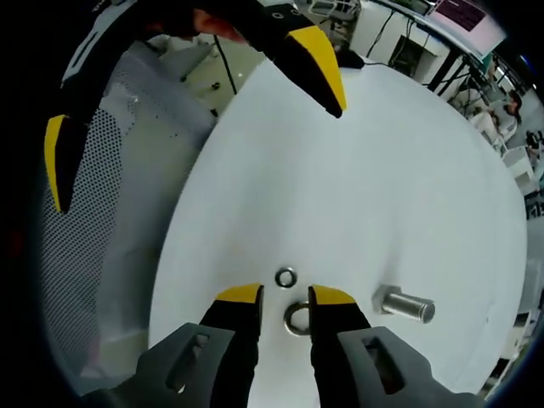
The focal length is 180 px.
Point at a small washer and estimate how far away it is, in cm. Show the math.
Position in the image: (286, 271)
Edge pixels: (274, 277), (297, 277)
Span in pixels = 297 − 274 = 23 px
Physical span ≈ 2.0 cm
Depth = focal length × physical span / span in pixels = 180 × 2.0 / 23 = 15.7 cm
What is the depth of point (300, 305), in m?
0.143
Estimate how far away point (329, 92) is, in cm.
6.9
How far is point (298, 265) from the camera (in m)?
0.154
